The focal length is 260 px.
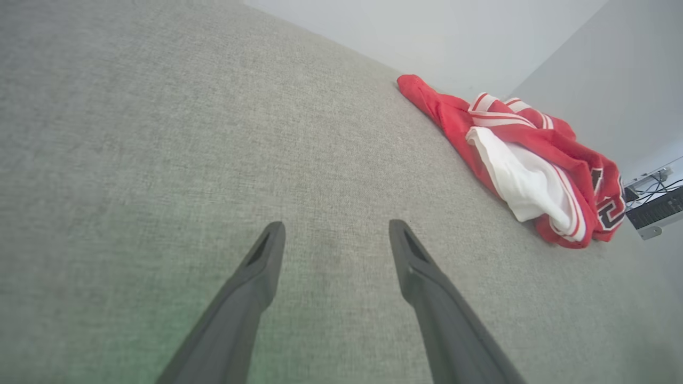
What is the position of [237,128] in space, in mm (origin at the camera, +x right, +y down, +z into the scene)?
(-64, -34, 163)

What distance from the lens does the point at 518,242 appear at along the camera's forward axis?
0.744ft

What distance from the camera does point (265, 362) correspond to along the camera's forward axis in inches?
4.26

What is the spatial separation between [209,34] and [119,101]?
4.05 inches

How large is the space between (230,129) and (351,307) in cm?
12.4

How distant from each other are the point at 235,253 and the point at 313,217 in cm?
4.6

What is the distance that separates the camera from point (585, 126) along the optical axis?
0.760 metres

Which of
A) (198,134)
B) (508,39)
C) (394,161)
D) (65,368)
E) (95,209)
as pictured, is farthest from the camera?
(508,39)

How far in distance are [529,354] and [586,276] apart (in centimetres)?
14.8

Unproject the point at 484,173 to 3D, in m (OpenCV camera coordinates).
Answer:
(0.136, -0.009, 0.246)

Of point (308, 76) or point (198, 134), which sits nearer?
point (198, 134)

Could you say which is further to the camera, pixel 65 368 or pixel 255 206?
pixel 255 206

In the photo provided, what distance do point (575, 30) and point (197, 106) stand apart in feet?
2.568

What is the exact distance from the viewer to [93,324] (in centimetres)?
9.1

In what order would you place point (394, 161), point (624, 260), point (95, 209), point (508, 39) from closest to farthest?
point (95, 209) → point (394, 161) → point (624, 260) → point (508, 39)

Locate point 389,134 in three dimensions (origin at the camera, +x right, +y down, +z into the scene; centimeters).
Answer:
(4.2, -4.2, 22.9)

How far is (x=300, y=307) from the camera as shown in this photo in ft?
0.407

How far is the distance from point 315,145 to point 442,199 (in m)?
0.110

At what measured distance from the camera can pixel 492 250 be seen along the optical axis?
20.5 centimetres

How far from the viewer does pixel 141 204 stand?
11.7cm

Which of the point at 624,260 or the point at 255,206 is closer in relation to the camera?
the point at 255,206

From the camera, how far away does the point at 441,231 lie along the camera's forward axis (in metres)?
0.190

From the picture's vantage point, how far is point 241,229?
0.131 meters
